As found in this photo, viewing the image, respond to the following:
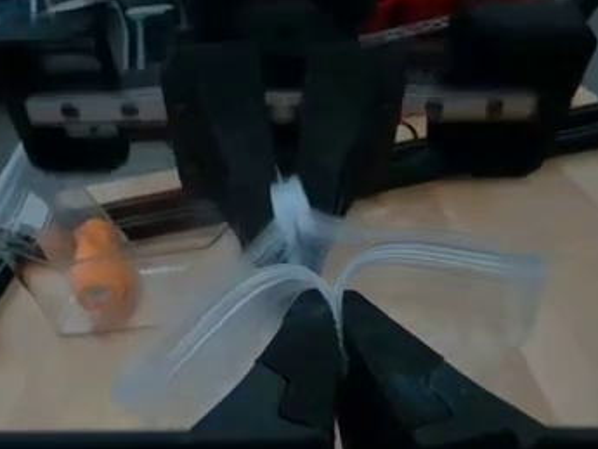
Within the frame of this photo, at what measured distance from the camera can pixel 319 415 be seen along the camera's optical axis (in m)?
0.061

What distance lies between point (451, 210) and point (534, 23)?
1.307 feet

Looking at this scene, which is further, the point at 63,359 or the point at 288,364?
the point at 63,359

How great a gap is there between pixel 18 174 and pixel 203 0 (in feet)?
1.156

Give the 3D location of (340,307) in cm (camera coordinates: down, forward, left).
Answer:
(1.4, 9.5, -0.7)

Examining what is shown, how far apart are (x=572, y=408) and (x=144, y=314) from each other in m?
0.349

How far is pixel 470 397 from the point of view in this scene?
0.214 feet

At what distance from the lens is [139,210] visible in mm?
655

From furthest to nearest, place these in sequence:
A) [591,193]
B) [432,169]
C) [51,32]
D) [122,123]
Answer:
[432,169] → [591,193] → [122,123] → [51,32]

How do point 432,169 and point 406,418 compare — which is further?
point 432,169

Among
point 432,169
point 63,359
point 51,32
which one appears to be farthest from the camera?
point 432,169

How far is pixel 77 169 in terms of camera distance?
7.86 inches

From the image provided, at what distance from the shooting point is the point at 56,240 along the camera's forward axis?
0.469 meters

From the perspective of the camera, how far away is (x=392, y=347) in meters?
0.079

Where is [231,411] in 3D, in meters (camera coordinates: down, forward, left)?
(0.020, 0.061, 0.007)

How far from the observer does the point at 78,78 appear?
0.174 meters

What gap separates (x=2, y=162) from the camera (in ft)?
10.832

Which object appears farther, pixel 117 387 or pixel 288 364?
pixel 117 387

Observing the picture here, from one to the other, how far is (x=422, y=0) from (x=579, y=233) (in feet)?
4.913

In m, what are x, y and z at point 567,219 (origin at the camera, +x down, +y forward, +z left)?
(-0.005, 0.507, -0.239)

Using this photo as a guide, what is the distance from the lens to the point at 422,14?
71.75 inches

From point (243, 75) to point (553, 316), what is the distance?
0.339 metres

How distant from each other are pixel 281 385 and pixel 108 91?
138 mm
